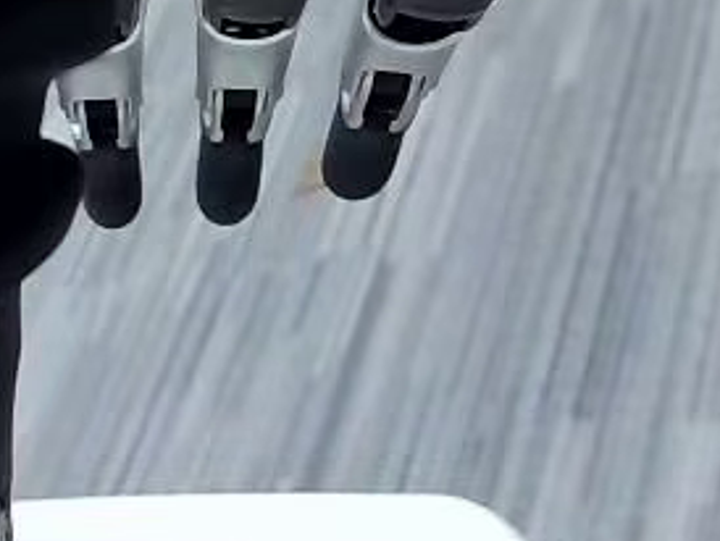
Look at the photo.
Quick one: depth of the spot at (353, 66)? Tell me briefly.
Approximately 15.1 centimetres.
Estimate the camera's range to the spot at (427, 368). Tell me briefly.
The depth is 101.6 centimetres.
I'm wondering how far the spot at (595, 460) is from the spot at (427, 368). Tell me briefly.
Best guess: 25.6 centimetres.
